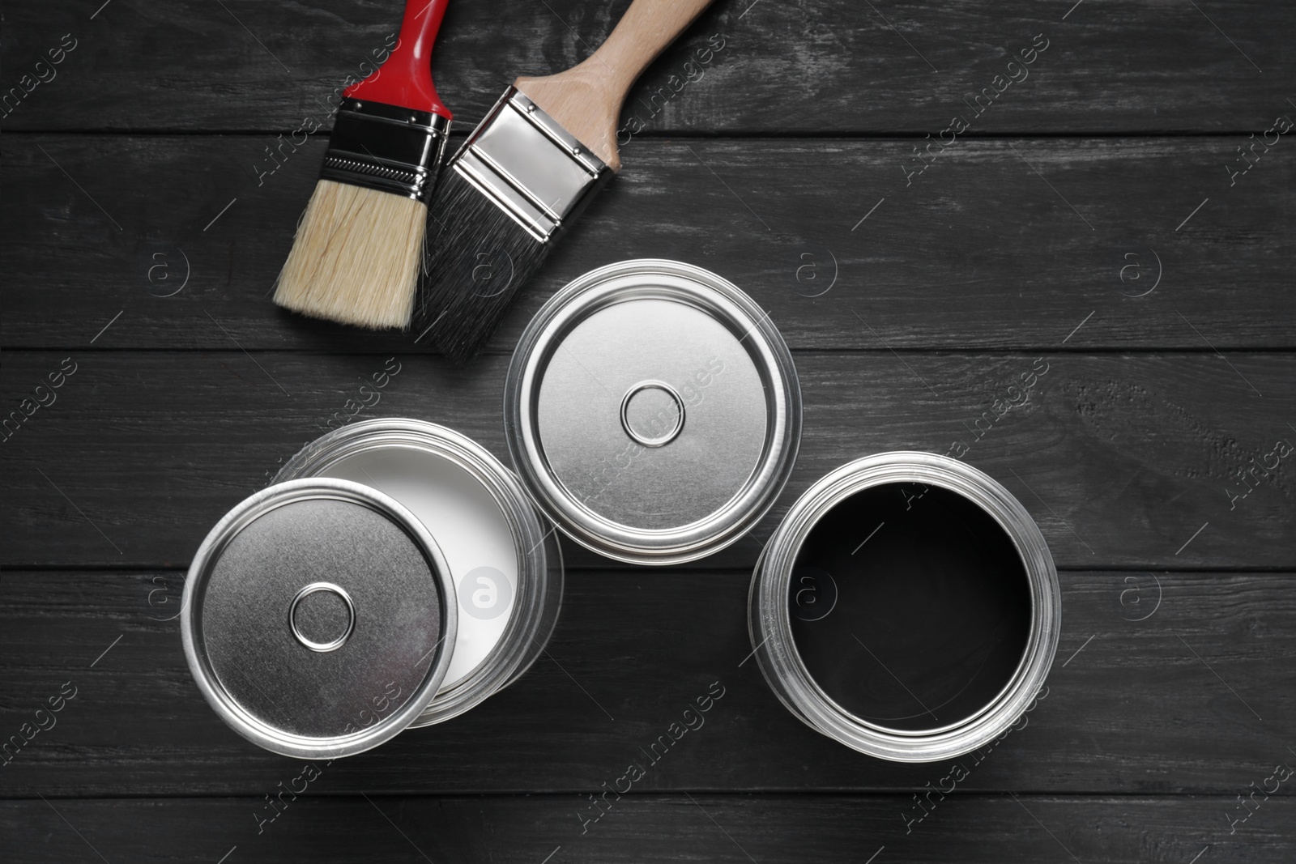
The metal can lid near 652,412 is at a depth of 37.8 cm.
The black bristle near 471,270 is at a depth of 42.3 cm.
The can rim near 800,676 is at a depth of 37.3 cm.
